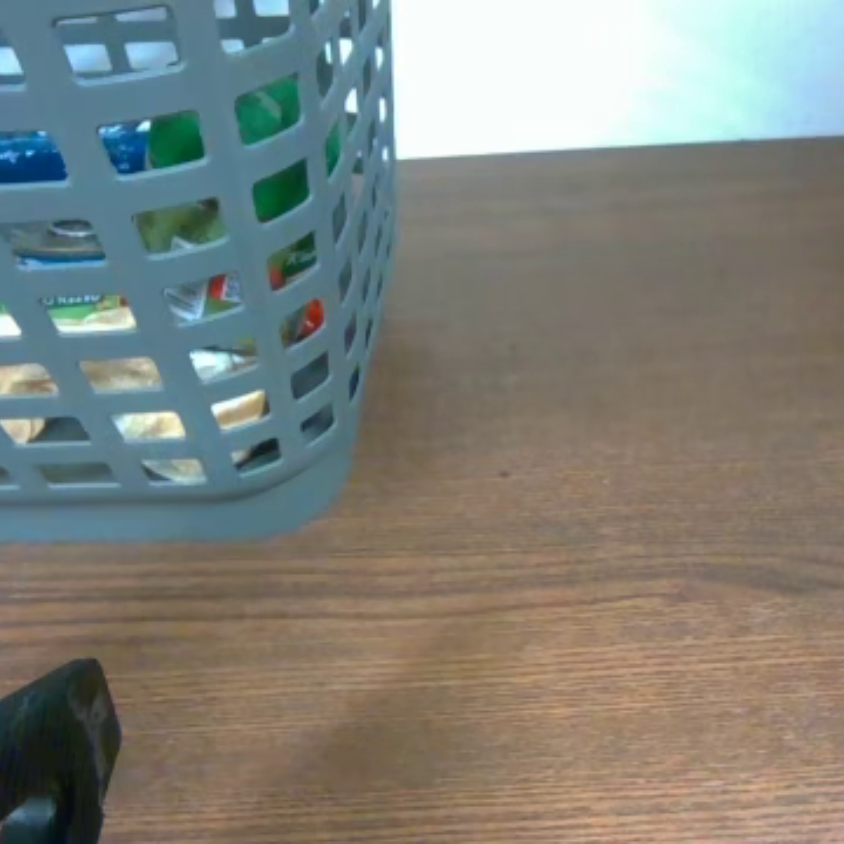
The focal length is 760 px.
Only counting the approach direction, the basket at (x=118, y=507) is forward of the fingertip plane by 7 in.
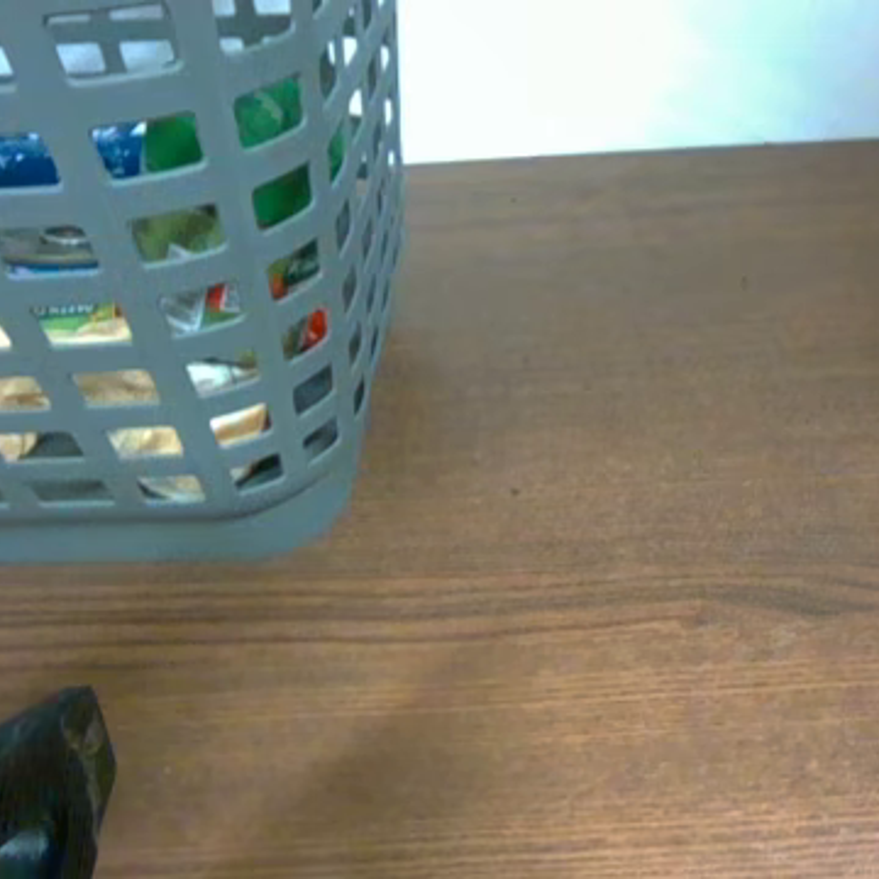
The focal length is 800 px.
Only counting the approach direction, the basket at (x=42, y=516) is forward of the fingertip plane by 7 in.
